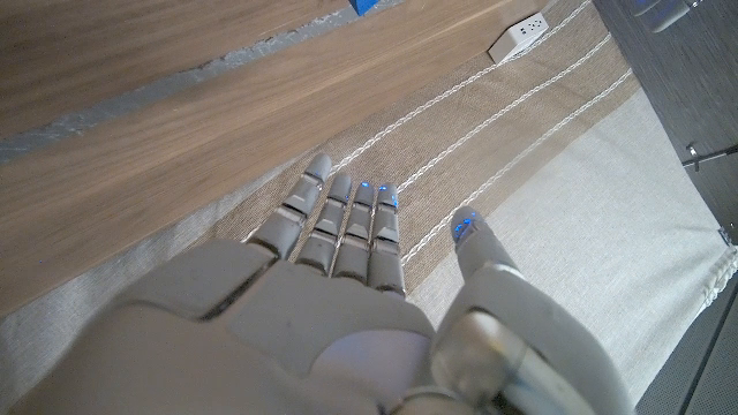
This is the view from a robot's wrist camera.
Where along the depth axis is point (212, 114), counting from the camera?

The depth of point (212, 114) is 25.4 centimetres.

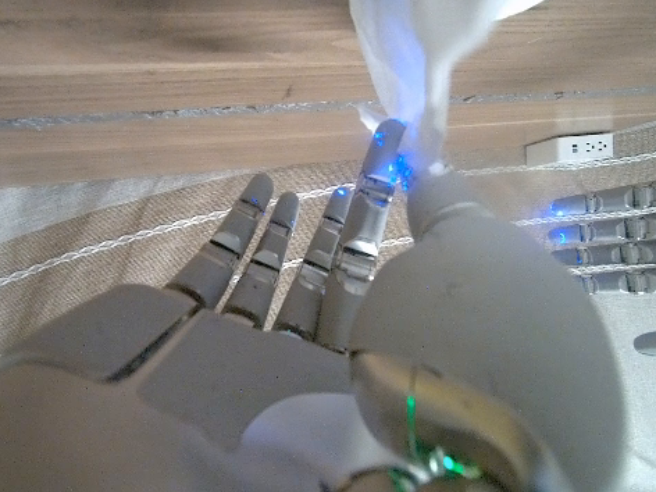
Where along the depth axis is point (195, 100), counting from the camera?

The depth of point (195, 100) is 24.9 centimetres.

